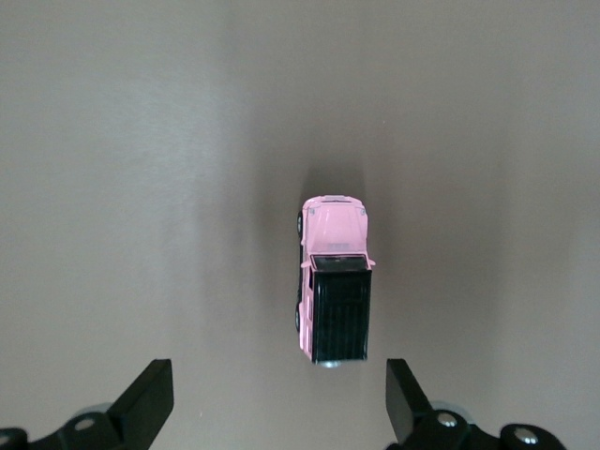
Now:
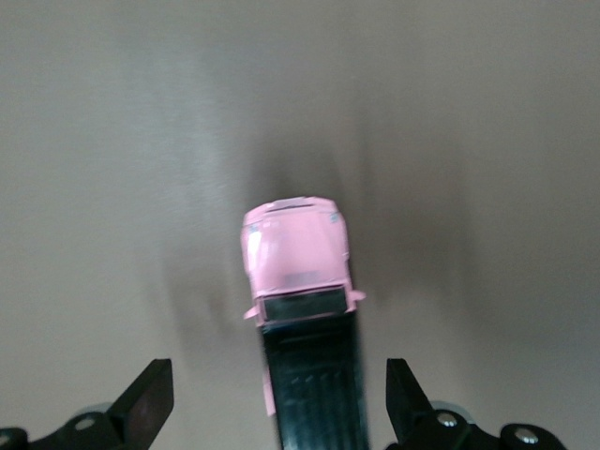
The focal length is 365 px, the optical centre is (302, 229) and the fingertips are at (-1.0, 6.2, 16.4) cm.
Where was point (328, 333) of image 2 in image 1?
[355, 281]
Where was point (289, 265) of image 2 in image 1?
[332, 237]
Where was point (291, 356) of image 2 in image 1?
[329, 293]
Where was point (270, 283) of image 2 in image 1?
[319, 247]
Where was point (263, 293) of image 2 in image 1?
[314, 253]
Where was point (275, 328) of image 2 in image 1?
[322, 274]
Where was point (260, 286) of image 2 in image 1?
[312, 248]
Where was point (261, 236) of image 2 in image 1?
[317, 217]
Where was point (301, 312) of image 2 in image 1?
[338, 267]
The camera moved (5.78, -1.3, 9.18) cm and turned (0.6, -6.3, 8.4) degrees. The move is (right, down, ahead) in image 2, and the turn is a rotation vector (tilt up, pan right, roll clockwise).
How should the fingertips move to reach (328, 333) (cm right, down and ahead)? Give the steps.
Same point in image 1: (355, 281)
Lens distortion: small
Without the rotation = (355, 281) rotated by (-0.6, 6.3, -8.4) degrees = (404, 275)
Disparity in x = 404 − 328 = 76 px
Pixels from centre = 404 − 302 = 102 px
Depth = (focal length × move right − pixels from centre × move ahead) / disparity = (365 × 5.78 − 102 × 9.18) / 76 = (2109.7 − 936.36) / 76 = 1173.34 / 76 = 15.4 cm
Right of the camera = (x − centre x) × depth / focal length = (328 − 302) × 15.4 / 365 = 1.1 cm
Down from the camera = (y − centre y) × depth / focal length = (333 − 229) × 15.4 / 365 = 4.4 cm
From the fingertips = (right, down, depth) − fingertips = (1.1, 4.4, 15.4) − (-1.0, 6.2, 16.4) = (2.1, -1.8, -1.0) cm
Would the fingertips close on that exact spot? no
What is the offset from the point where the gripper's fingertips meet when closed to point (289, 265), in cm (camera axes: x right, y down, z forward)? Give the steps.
Same point in image 1: (332, 237)
Lens distortion: small
Without the rotation = (332, 237) rotated by (-0.6, 6.3, -8.4) degrees = (374, 233)
Disparity in x = 374 − 289 = 85 px
Pixels from centre = 374 − 302 = 72 px
Depth = (focal length × move right − pixels from centre × move ahead) / disparity = (365 × 5.78 − 72 × 9.18) / 85 = (2109.7 − 660.96) / 85 = 1448.74 / 85 = 17.0 cm
Right of the camera = (x − centre x) × depth / focal length = (289 − 302) × 17.0 / 365 = -0.6 cm
Down from the camera = (y − centre y) × depth / focal length = (265 − 229) × 17.0 / 365 = 1.7 cm
From the fingertips = (right, down, depth) − fingertips = (-0.6, 1.7, 17.0) − (-1.0, 6.2, 16.4) = (0.4, -4.5, 0.6) cm
Would the fingertips close on that exact spot? no
